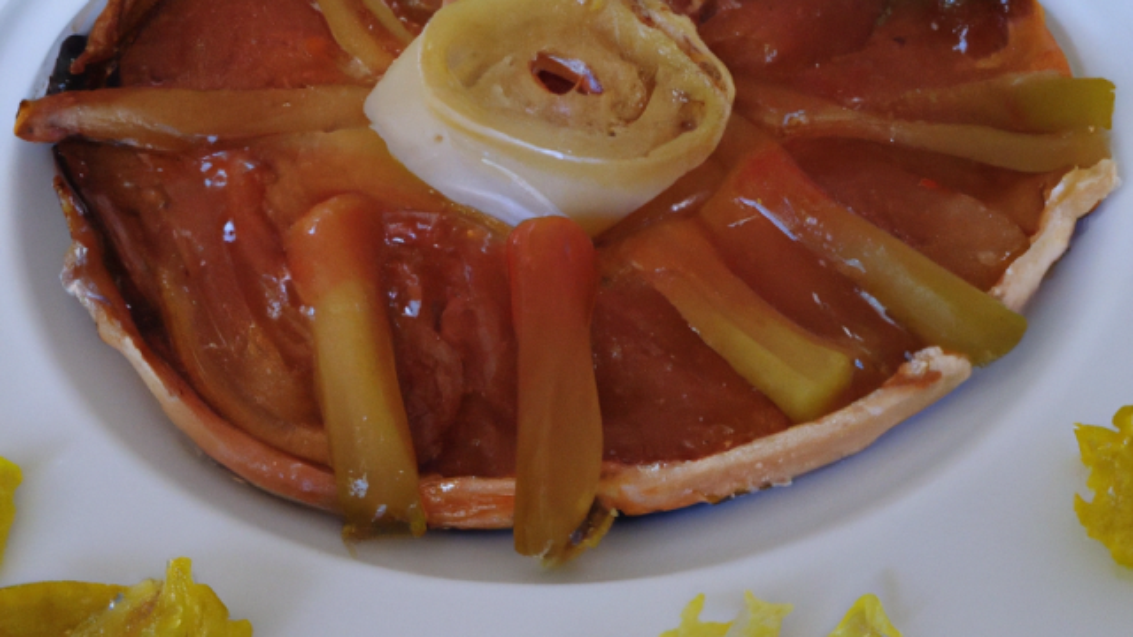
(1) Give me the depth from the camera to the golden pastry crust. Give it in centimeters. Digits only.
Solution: 15.8
